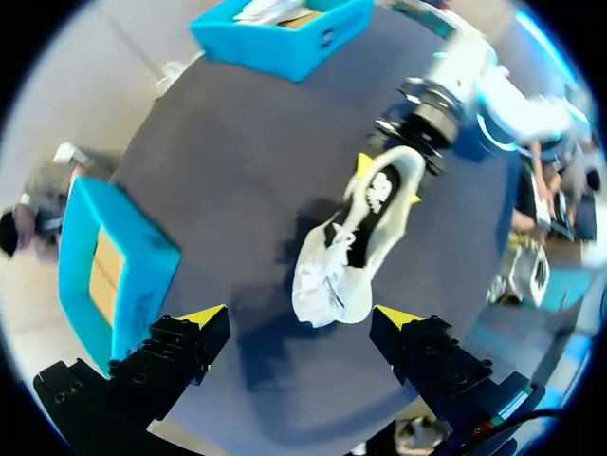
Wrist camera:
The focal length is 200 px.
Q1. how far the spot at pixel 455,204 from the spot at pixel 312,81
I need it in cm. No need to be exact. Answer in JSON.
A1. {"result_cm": 39}

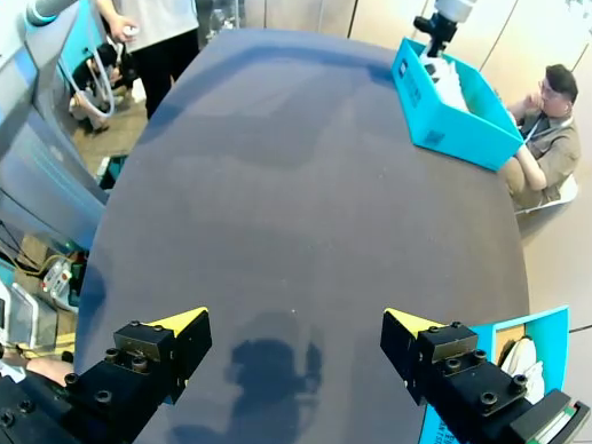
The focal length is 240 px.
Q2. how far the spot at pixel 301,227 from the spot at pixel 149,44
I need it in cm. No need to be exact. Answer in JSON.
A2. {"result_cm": 104}

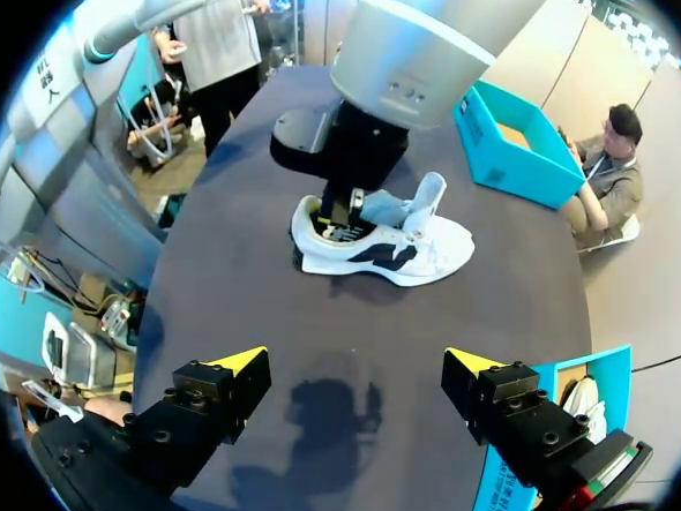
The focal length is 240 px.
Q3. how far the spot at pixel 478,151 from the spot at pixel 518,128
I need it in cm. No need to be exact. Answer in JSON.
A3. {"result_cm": 41}

